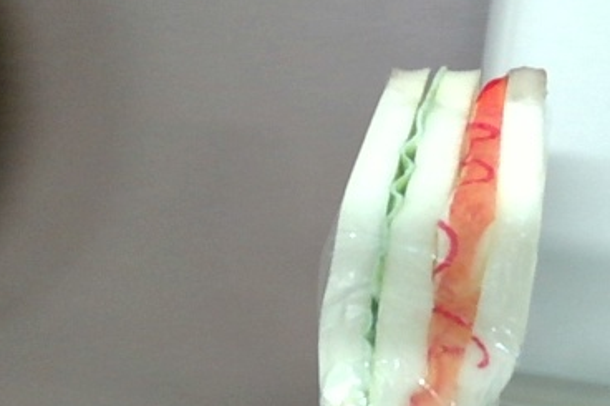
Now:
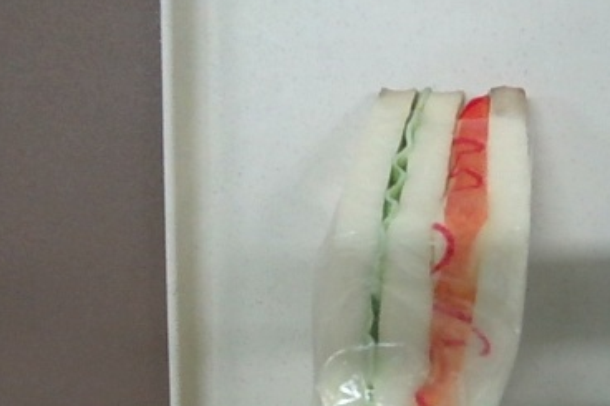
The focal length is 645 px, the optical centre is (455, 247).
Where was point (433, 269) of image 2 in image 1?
moved
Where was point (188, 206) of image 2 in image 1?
hidden
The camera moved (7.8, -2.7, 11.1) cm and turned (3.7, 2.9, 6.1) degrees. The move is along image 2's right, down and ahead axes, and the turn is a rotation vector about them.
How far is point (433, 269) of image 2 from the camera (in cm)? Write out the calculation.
Same point in image 1: it moved, so can't triangulate
Depth by eye ≈ 14.2 cm
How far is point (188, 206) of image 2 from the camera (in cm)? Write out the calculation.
Same point in image 1: hidden, so can't triangulate
Depth by eye ≈ 21.0 cm
